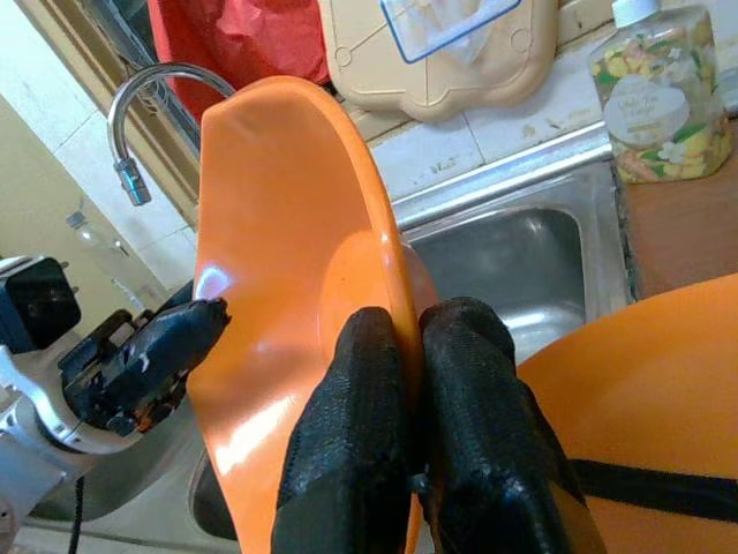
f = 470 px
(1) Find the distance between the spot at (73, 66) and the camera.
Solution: 71.3 centimetres
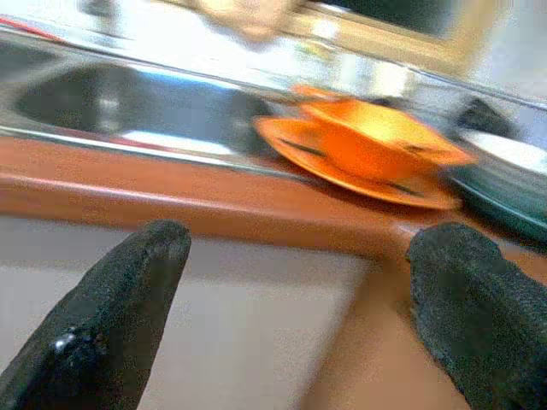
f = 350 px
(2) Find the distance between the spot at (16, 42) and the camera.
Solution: 63.3 centimetres
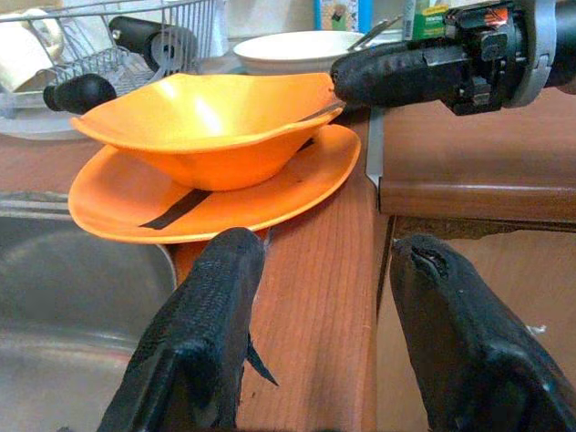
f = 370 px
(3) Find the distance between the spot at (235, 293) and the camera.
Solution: 7.0 centimetres
